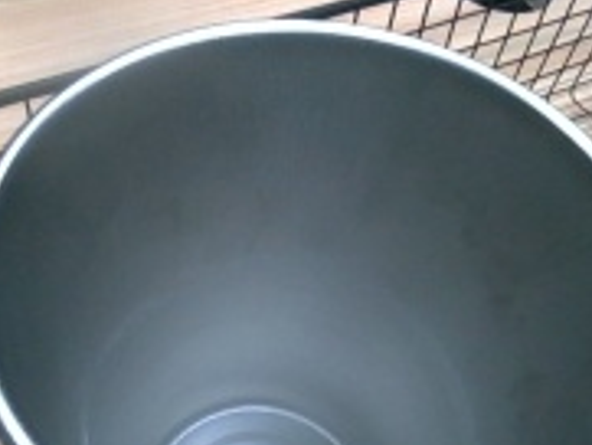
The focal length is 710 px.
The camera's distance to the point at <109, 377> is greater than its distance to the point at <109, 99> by 1in.
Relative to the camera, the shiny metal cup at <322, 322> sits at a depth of 6in.
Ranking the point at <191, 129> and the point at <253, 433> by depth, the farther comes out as the point at <253, 433>.
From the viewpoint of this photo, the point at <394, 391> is 6in away.
